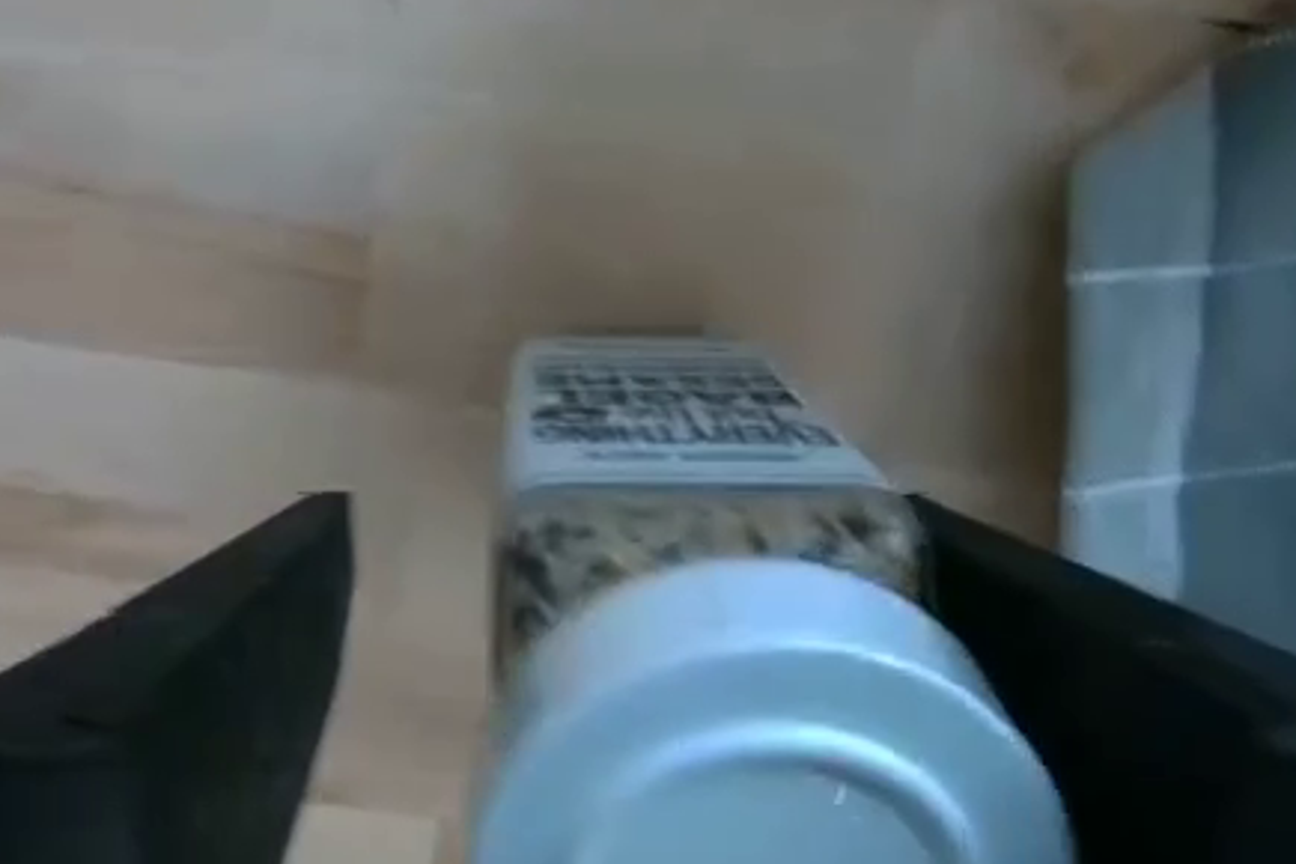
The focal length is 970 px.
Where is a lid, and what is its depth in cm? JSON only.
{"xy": [767, 752], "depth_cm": 6.4}
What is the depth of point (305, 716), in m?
0.090
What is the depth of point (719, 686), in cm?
6.5
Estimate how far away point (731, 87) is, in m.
0.160
